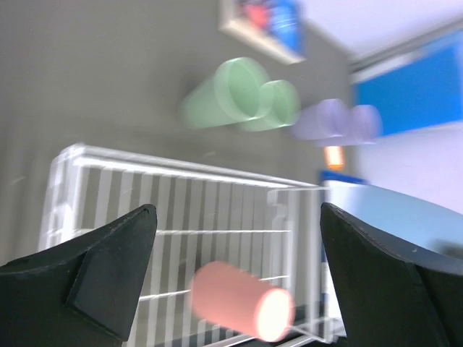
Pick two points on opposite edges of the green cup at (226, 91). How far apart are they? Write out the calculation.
Actual size ≈ 12.9 cm
Opposite edges: (184, 99), (261, 86)
Size in the image = √((261 - 184)² + (99 - 86)²) = 78 px
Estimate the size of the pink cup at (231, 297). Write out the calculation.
Actual size ≈ 14.6 cm
Opposite edges: (192, 282), (291, 321)
Size in the image = √((291 - 192)² + (321 - 282)²) = 106 px
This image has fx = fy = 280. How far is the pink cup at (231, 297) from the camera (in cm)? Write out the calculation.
Depth = focal length × actual size / size in the image = 280 × 14.6 / 106 = 38.6 cm
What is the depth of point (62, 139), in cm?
36.4
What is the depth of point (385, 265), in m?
0.082
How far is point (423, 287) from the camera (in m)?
0.065
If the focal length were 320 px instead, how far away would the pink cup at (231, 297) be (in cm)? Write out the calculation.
Depth = focal length × actual size / size in the image = 320 × 14.6 / 106 = 44.1 cm
